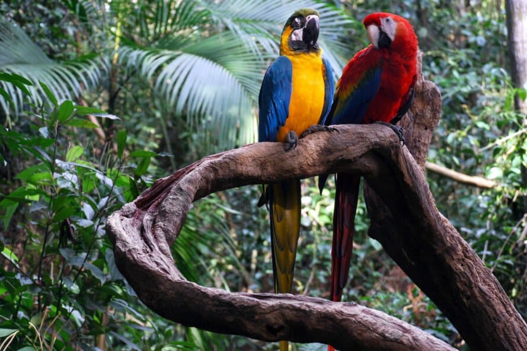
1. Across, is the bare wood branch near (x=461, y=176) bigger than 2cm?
Yes.
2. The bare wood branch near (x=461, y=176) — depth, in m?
The distance between the lens and the bare wood branch near (x=461, y=176) is 2.993m.
